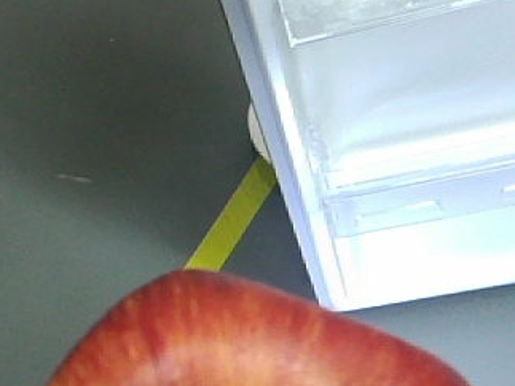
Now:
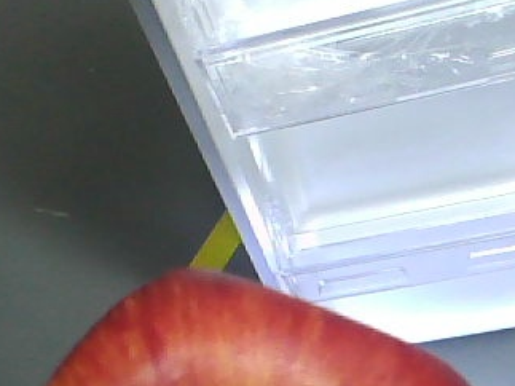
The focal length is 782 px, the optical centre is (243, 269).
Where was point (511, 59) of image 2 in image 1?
out of view
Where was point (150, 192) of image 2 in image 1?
[172, 158]
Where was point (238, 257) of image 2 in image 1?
[260, 219]
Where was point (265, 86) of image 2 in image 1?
out of view
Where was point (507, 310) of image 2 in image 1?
out of view
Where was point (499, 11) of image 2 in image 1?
out of view
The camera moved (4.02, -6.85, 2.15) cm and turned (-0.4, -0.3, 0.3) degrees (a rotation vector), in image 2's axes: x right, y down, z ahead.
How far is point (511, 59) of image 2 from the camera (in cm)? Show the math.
Same point in image 1: out of view, so can't triangulate
Depth by eye ≈ 46.7 cm
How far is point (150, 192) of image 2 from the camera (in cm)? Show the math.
Same point in image 1: (172, 158)
Lens distortion: small
Without the rotation = (172, 158) rotated by (0.4, 0.3, -0.3) degrees = (175, 153)
Parallax in y = 153 − 192 = -39 px
Pixels from centre = 153 − 269 = -116 px
Depth = (focal length × move down − pixels from centre × move ahead) / parallax = (782 × (-6.85) − (-116) × 2.15) / (-39) = (-5356.7 − (-249.4)) / (-39) = -5107.3 / (-39) = 131.0 cm
